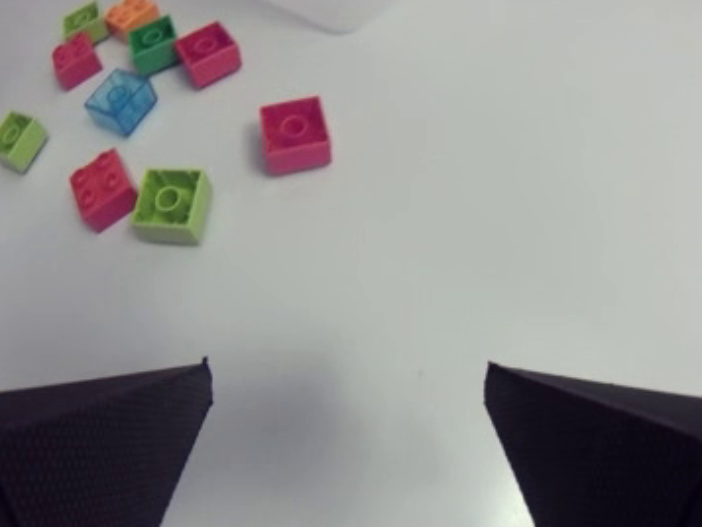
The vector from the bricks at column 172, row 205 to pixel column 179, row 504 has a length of 14.3 centimeters.
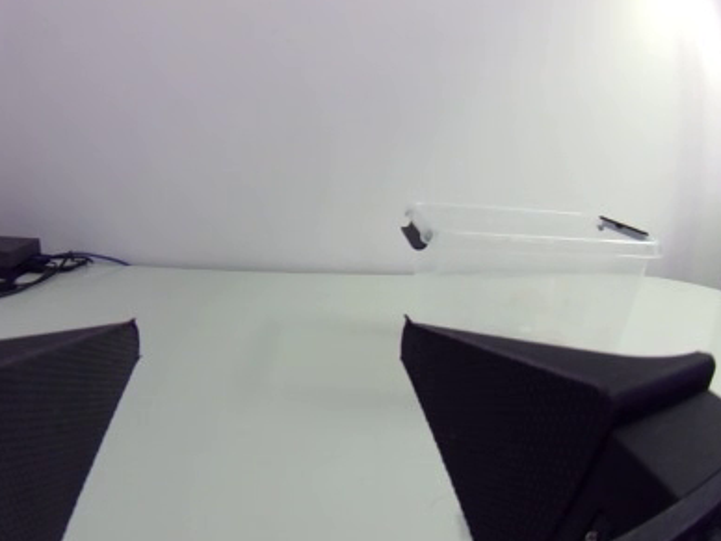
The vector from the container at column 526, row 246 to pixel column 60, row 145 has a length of 81.4 centimeters.
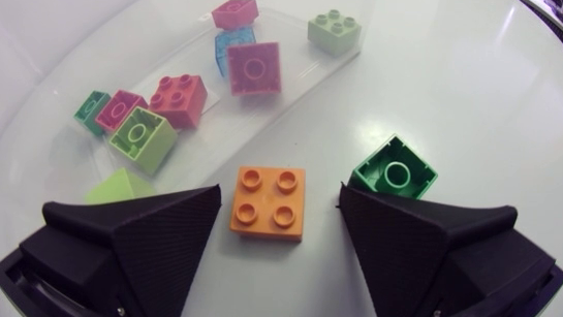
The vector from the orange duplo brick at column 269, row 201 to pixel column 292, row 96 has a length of 8.1 centimeters.
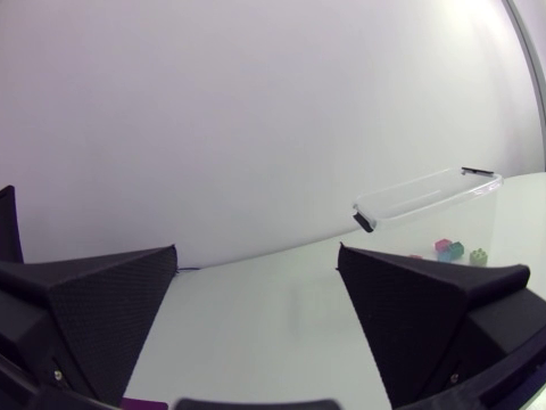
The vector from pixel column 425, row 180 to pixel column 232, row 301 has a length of 53.2 centimeters.
